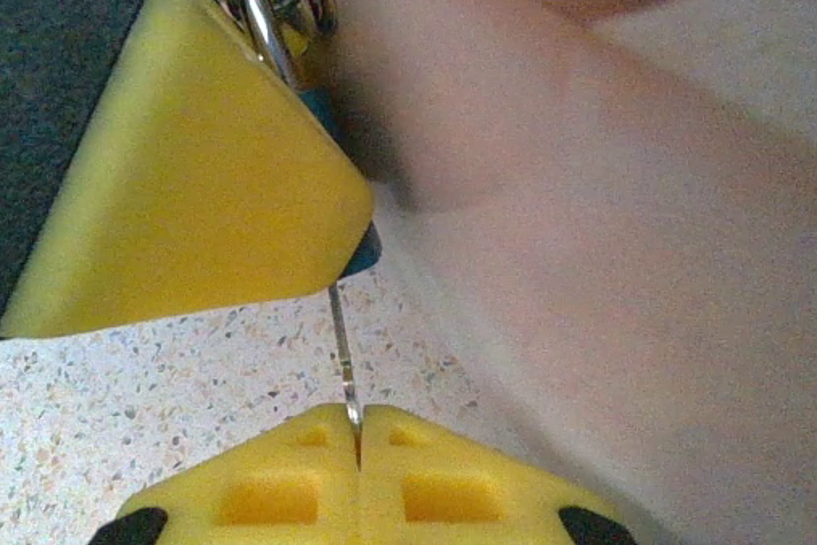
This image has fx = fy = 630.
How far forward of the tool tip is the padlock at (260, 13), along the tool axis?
2 cm.

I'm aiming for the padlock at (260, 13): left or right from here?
Left.

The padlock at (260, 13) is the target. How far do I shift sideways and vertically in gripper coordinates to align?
Left by 1 cm and up by 6 cm.

